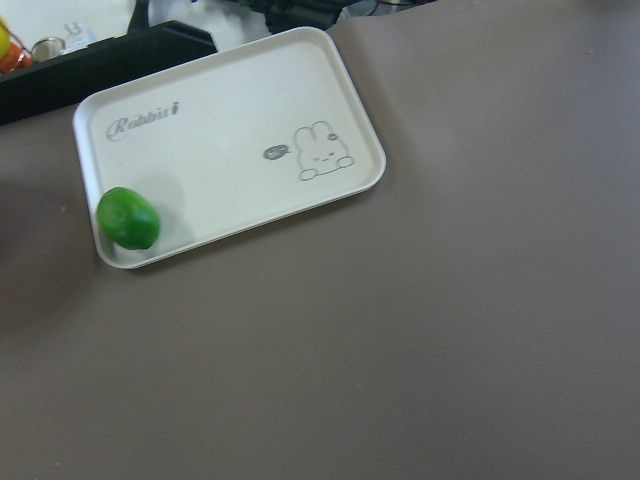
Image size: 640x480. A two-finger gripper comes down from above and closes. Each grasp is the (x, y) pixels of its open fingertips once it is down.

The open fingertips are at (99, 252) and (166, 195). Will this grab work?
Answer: Yes

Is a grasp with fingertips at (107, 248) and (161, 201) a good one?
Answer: Yes

